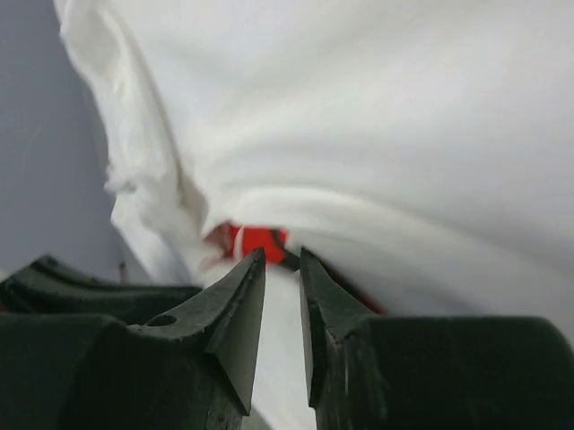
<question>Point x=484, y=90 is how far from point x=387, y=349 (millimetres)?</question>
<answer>67 mm</answer>
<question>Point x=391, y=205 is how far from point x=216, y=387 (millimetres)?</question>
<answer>69 mm</answer>
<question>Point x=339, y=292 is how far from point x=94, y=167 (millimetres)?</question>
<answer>600 mm</answer>
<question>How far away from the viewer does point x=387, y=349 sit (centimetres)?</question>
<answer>3.4 cm</answer>
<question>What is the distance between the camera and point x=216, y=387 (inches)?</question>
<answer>3.0 in</answer>
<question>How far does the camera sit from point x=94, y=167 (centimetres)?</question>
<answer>57.9 cm</answer>
